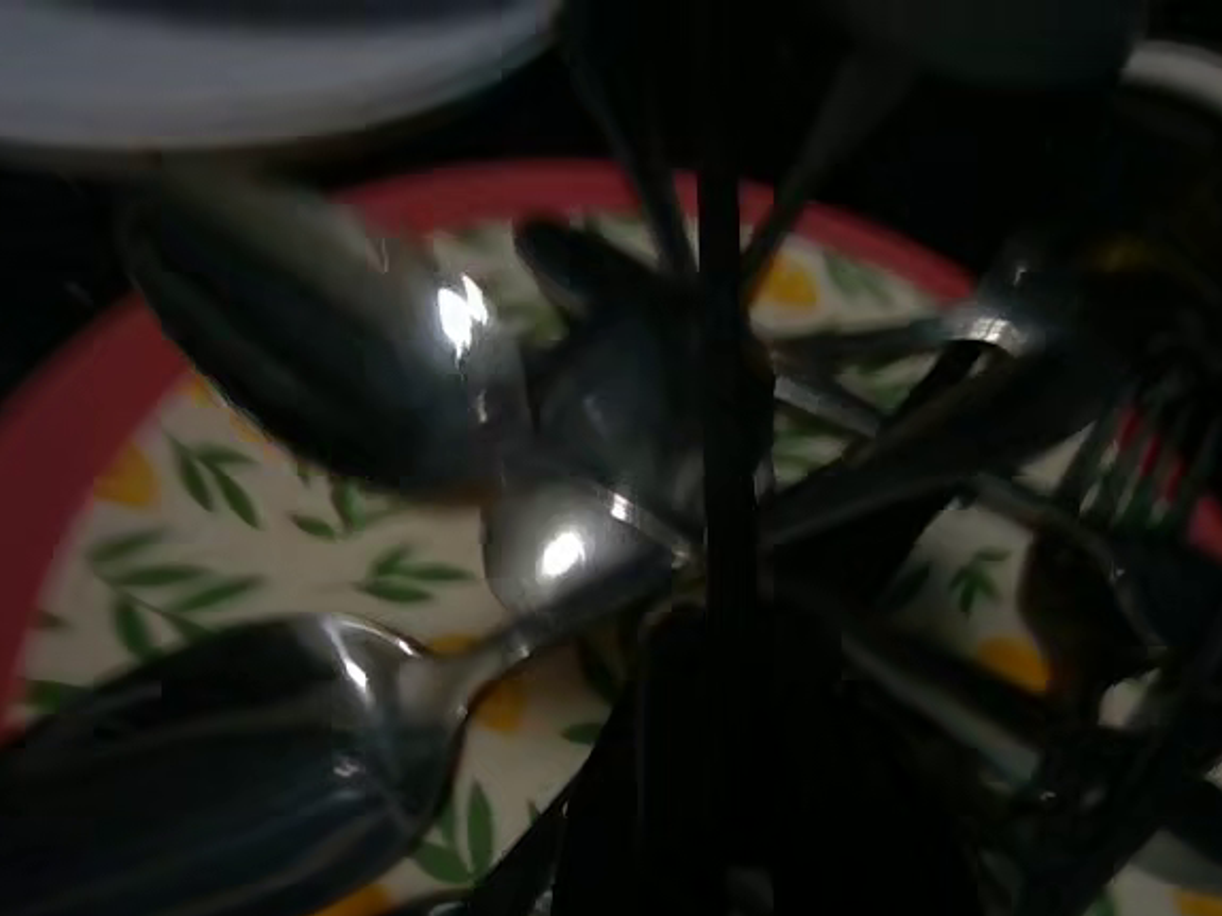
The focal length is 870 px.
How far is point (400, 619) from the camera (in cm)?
12.9
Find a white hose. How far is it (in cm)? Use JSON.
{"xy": [1212, 90], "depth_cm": 27.1}
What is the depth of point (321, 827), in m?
0.107
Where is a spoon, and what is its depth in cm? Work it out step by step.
Position in the image: (219, 791)
Edge pixels: (231, 630), (339, 896)
Size in the image = sqrt((339 - 231)**2 + (896 - 630)**2) = 287 px
True size ~ 3.8 cm
Distance = focal length * true size / size in the image = 870 * 3.8 / 287 = 11.5 cm
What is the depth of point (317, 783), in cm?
10.8
